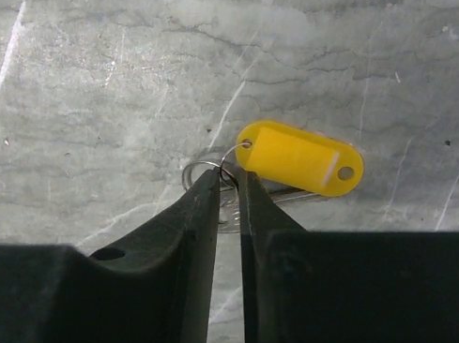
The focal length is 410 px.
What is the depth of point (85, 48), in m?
0.138
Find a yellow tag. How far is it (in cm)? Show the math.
Location: (295, 157)
Edges: (236, 139), (360, 177)
Apparent size = sqrt((360 - 236)^2 + (177 - 139)^2) = 130 px
Real size: about 4.9 cm
Distance from the camera = focal length * real size / apparent size = 410 * 4.9 / 130 = 15.5 cm
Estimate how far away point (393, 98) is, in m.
0.142
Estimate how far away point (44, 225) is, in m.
0.174
